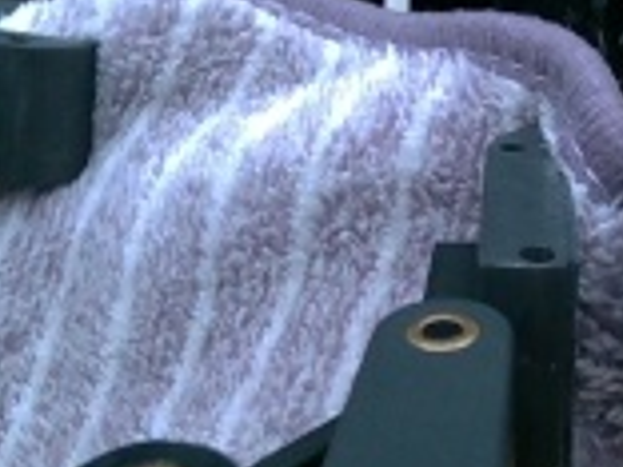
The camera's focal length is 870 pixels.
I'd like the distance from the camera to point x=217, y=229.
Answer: ~13.8 cm
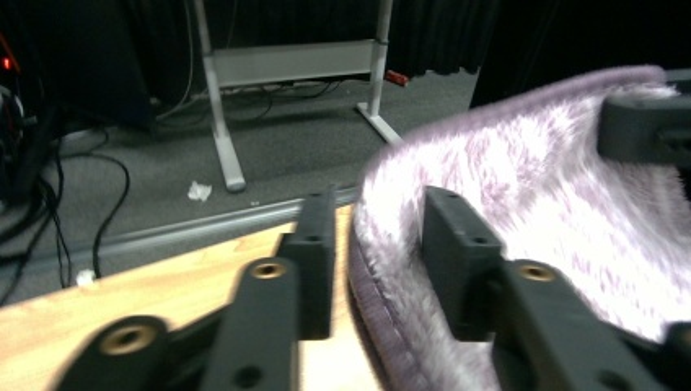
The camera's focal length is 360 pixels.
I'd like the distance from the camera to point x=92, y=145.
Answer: ~149.2 cm
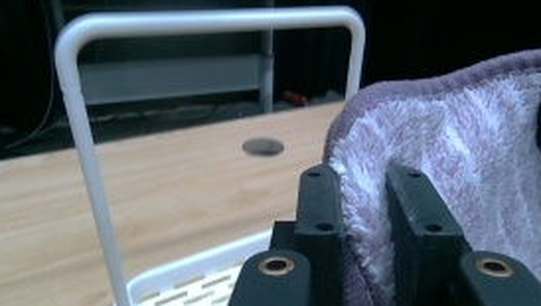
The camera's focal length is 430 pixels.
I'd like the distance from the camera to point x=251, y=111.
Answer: ~225.7 cm
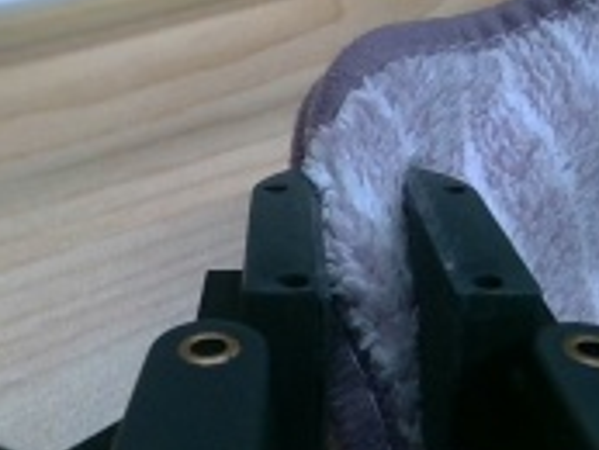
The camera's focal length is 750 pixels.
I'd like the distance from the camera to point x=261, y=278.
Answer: ~7.6 cm
